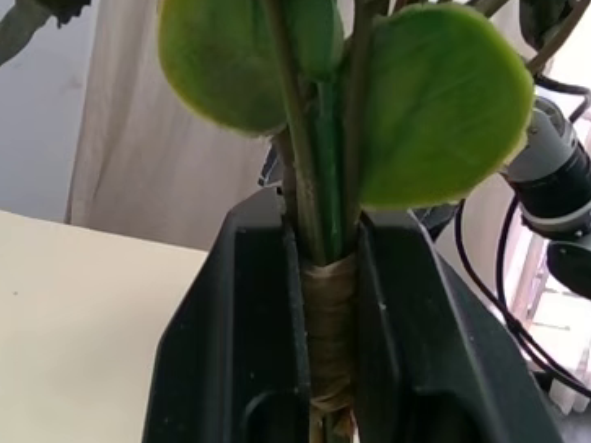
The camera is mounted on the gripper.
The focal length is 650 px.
Prompt: Which of the two, the surface at (479, 95) or the surface at (551, 263), is further from the camera?
Response: The surface at (551, 263)

Prompt: Checking: how far is the surface at (248, 62) from my camera right now (centimetres)?
Response: 7.7 cm

Prompt: quick q: the surface at (302, 2) under 9 cm from the cam? Return a boolean.
Response: True

Prompt: Let me know whether the surface at (450, 153) is farther from the camera than 10 cm. Return a boolean.
Response: False

Prompt: Could you estimate how far the surface at (350, 373) is from the camera (centimetres)?
Response: 8.5 cm

Prompt: Depth of the surface at (437, 21) from the viewer (centimetres)?
Response: 7.4 cm

Prompt: How far from the surface at (350, 373) is the surface at (437, 21) (centimetres)?
Response: 4.5 cm

